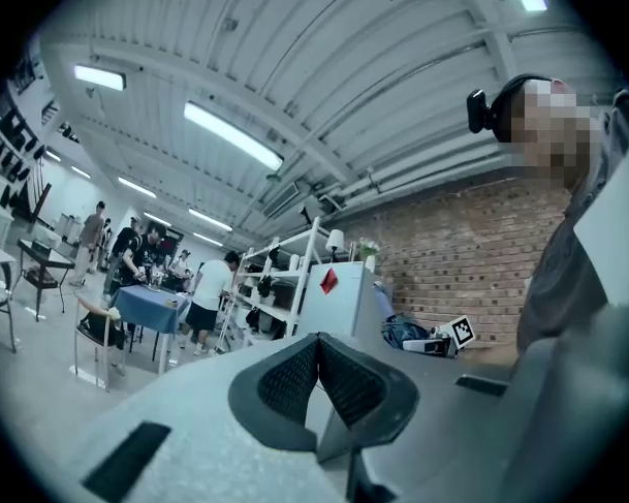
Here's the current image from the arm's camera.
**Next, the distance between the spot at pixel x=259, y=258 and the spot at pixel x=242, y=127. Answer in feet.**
About 8 feet

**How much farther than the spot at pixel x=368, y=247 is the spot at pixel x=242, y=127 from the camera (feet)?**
About 1 foot

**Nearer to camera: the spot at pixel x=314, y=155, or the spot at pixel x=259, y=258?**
The spot at pixel x=314, y=155

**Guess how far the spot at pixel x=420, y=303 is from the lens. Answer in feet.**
About 4 feet

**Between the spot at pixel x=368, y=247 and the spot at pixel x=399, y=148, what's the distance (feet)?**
About 4 feet

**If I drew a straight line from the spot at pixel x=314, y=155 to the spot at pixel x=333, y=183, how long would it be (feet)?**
About 2 feet

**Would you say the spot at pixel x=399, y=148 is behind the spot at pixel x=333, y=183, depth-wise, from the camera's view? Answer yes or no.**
No

